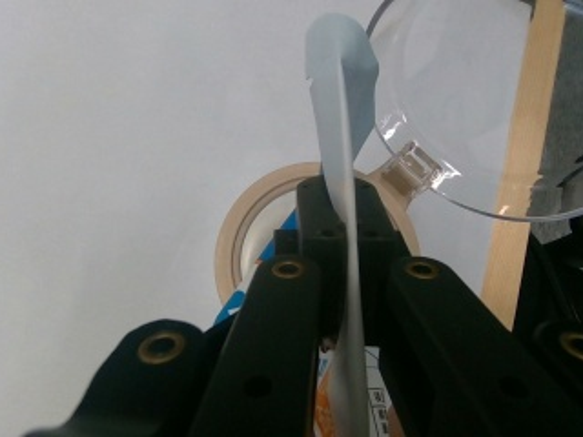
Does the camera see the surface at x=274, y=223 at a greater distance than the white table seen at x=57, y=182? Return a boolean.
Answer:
false
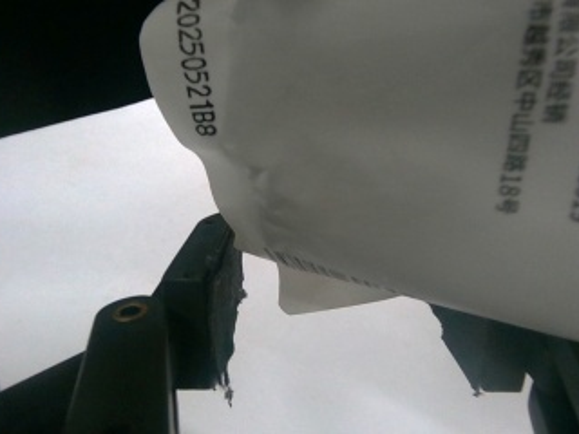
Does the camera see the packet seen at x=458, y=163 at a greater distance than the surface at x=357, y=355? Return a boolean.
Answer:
false
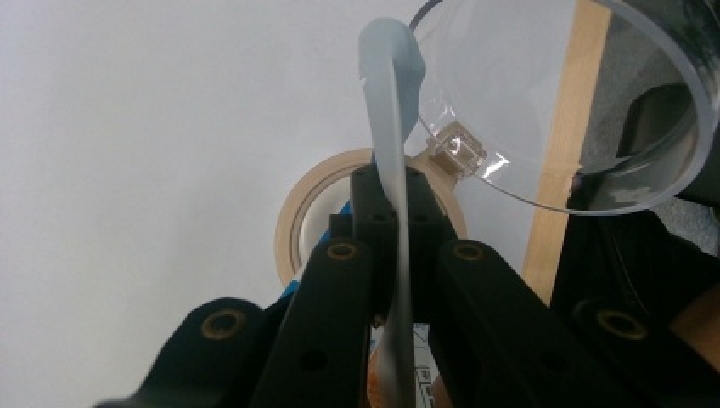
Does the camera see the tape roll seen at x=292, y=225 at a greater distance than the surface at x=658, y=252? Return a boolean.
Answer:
false
